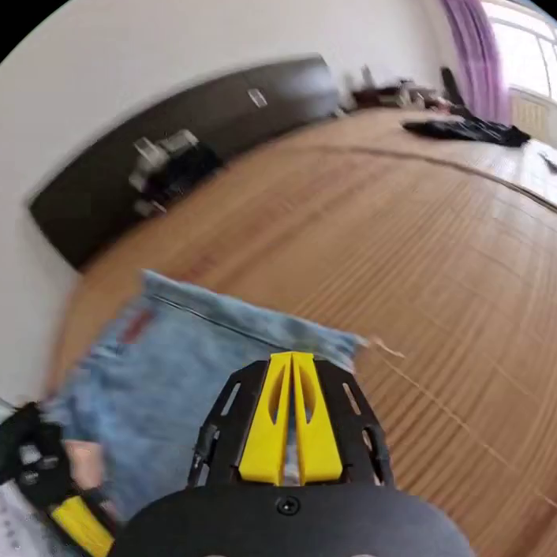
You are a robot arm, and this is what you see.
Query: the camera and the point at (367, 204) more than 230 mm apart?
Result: yes
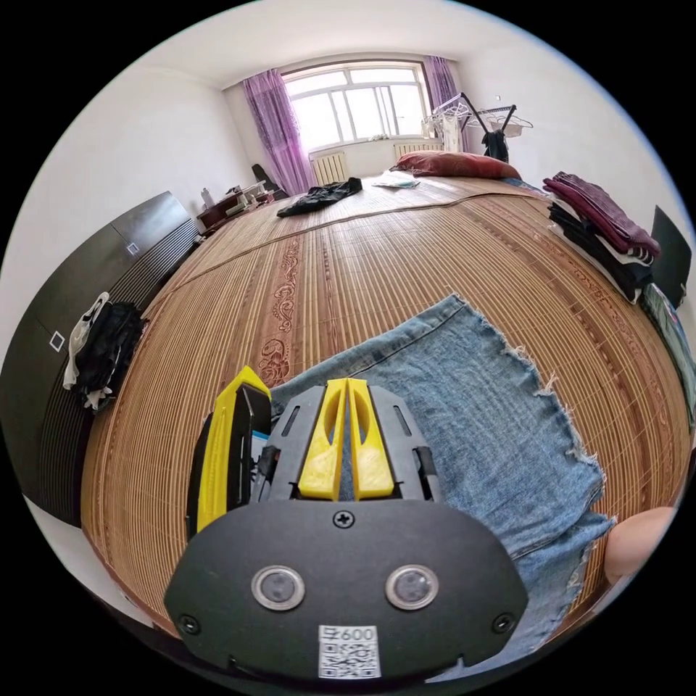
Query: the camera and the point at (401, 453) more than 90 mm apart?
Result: no
